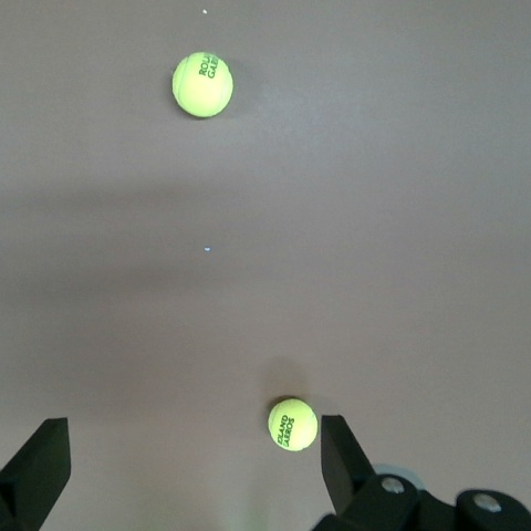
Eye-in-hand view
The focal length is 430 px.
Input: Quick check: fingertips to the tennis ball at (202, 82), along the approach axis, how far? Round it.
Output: 13 inches
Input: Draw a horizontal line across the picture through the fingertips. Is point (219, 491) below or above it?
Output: Below
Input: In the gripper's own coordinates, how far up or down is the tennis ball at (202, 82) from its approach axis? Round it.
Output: Up: 9 inches
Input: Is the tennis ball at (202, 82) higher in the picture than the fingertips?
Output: Yes
